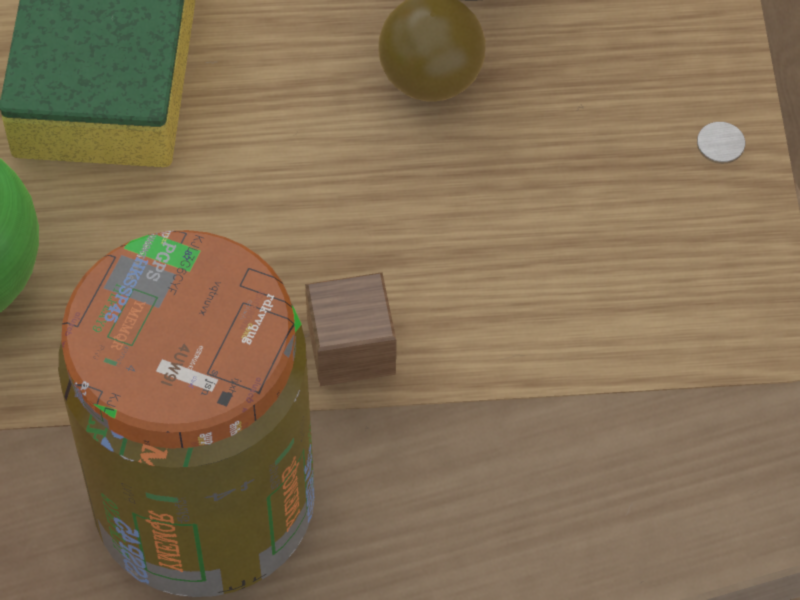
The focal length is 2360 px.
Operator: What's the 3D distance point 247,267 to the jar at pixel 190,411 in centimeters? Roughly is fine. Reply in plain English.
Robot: Best guess: 5 centimetres.
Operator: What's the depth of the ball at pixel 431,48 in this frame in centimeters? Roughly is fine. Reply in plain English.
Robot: The depth is 92 centimetres.
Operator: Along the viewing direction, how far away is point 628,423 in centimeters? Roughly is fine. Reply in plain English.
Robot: Somewhere near 88 centimetres.
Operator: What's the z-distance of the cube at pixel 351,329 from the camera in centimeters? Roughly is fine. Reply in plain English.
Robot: The depth is 86 centimetres.
